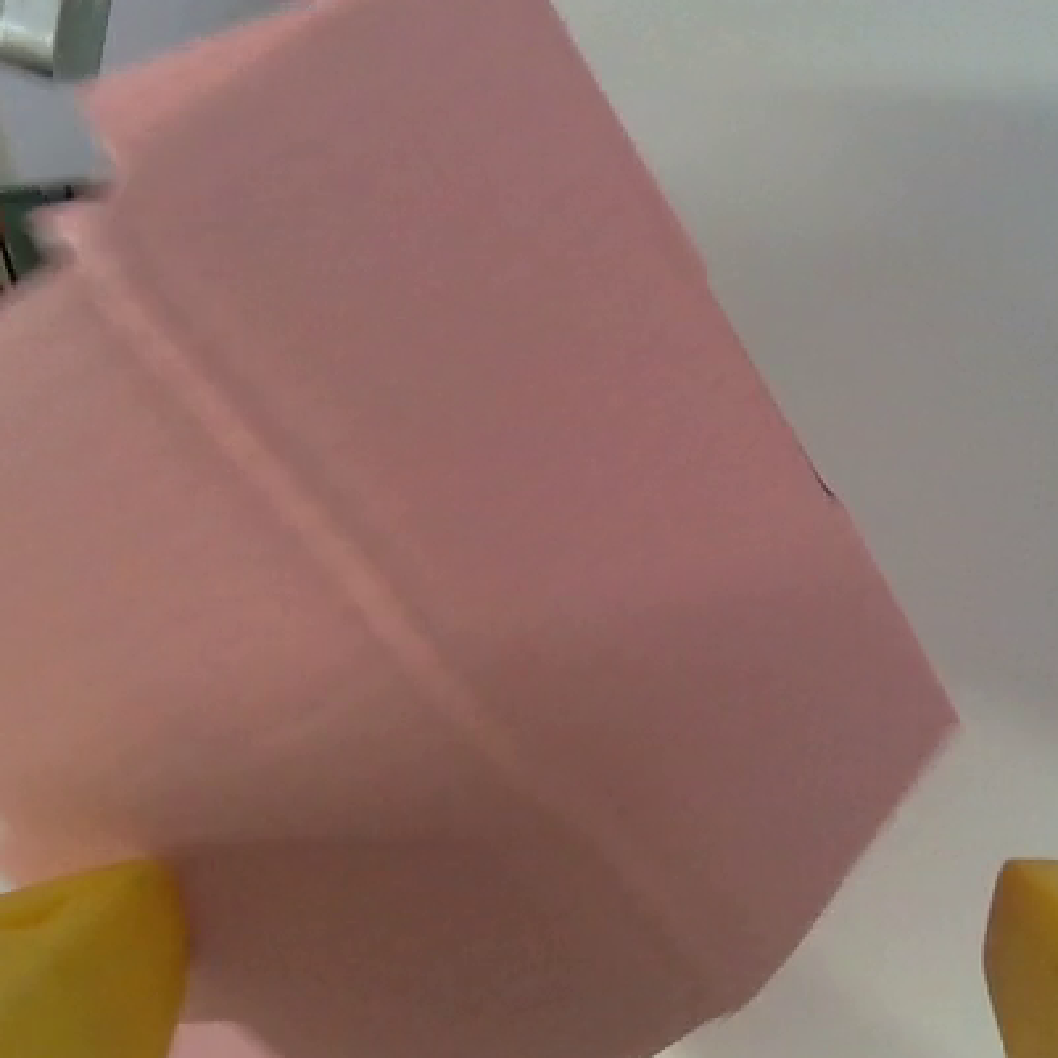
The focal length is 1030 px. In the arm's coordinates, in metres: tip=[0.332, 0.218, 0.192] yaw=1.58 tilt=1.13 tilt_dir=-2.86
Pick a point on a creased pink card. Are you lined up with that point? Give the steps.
Creased pink card: pixel (423, 592)
Where the gripper would land if lowered straight down: (670, 933)
Error right in the picture ≈ -0.004 m
Error up in the picture ≈ 0.022 m
Picture right, in the arm's axes = (cos(yaw), sin(yaw)) = (cos(1.58), sin(1.58)) = (-0.009, 1.000)
Picture up, in the arm's axes = (-sin(yaw), cos(yaw)) = (-1.000, -0.009)
Move = error right × picture right + error up × picture up = -0.004 × (-0.009, 1.000) + 0.022 × (-1.000, -0.009) = (-0.022, -0.004) m
Target = tip + move = (0.332, 0.218) + (-0.022, -0.004) = (0.310, 0.214) m
Length of the move = √((-0.022)² + (-0.004)²) = 0.022 m
Lined up (within 0.02 m)? 0.022 ≥ 0.02, so no
